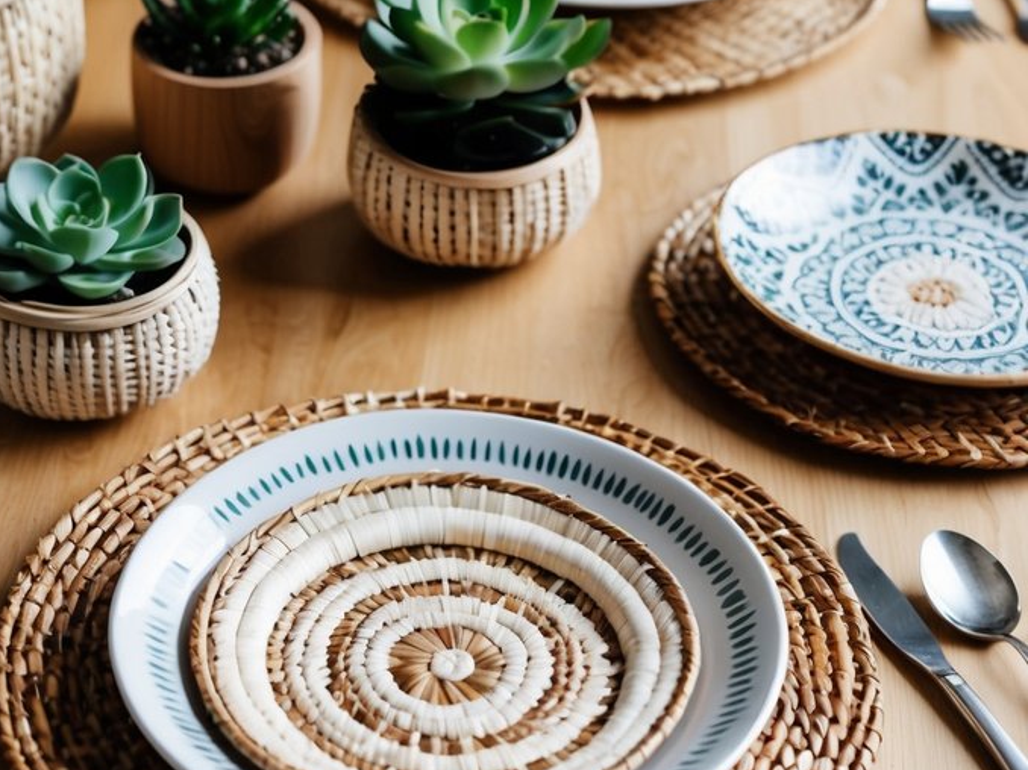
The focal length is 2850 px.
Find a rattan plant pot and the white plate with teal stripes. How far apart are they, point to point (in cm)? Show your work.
Rattan plant pot: at (88, 340), depth ≈ 125.9 cm
White plate with teal stripes: at (463, 447), depth ≈ 126.8 cm
Gap in the image plane ≈ 17.2 cm
Depth gap = 126.8 − 125.9 = 0.9 cm
Total distance = √(gap in the image plane² + depth gap²) = √(17.2² + 0.9²) = 17.2 cm
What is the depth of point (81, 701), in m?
1.16
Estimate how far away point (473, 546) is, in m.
1.23
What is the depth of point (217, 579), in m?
1.19
